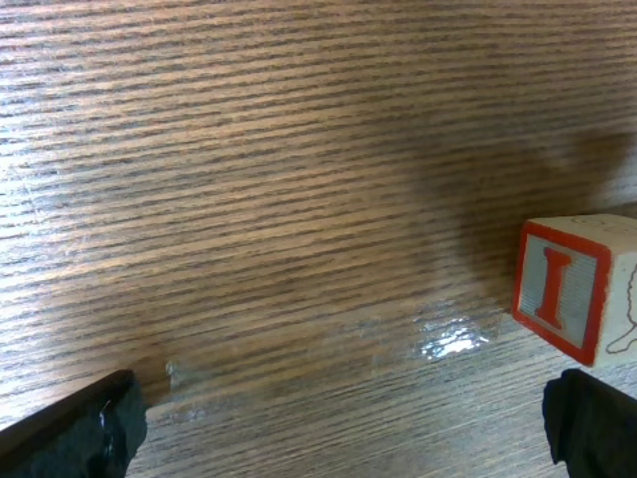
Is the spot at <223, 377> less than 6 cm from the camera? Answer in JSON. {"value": false}
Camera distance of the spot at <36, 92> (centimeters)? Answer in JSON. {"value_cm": 8.2}
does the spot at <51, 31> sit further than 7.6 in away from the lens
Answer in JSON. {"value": false}
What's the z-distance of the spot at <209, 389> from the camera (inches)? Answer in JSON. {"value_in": 4.2}
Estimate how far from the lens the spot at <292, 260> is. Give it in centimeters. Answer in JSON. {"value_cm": 10.2}
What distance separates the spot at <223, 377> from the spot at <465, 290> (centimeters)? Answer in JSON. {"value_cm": 6.6}
